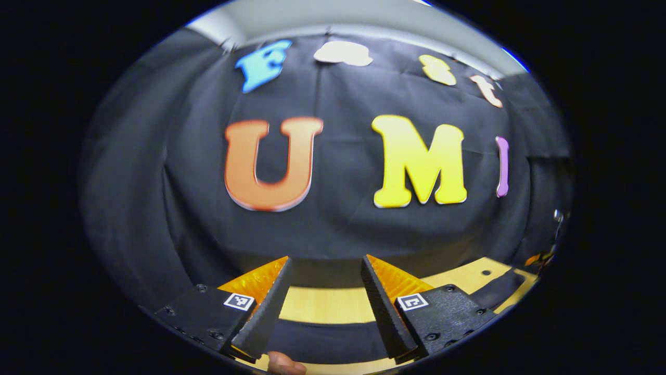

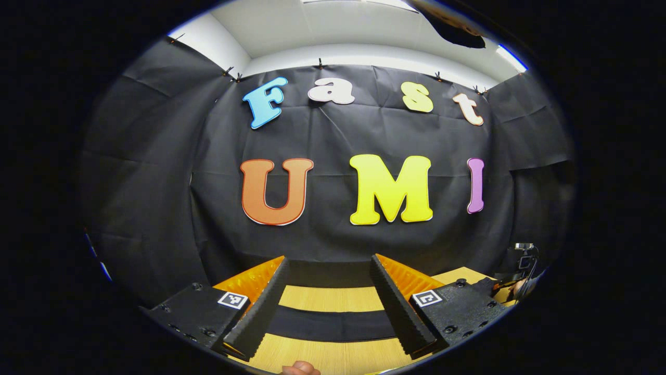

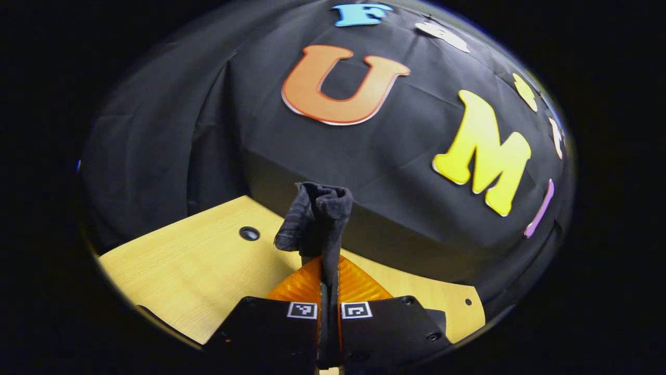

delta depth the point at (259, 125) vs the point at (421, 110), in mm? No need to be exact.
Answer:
84
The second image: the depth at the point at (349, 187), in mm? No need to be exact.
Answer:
626
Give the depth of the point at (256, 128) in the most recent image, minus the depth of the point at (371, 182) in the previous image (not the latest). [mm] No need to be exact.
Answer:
-228
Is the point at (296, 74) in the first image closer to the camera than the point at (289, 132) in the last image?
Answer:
No.
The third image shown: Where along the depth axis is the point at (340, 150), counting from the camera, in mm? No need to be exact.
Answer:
371
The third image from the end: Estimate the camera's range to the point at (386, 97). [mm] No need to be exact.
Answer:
456
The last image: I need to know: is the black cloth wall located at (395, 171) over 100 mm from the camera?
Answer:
Yes.
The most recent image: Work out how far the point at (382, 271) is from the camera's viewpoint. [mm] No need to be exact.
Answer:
424
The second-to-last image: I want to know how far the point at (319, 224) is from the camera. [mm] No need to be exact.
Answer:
606
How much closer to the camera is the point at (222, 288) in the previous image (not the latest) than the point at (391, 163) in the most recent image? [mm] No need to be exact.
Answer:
282
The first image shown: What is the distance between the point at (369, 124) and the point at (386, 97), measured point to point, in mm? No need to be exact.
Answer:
148
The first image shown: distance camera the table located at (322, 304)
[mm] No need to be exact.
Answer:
380
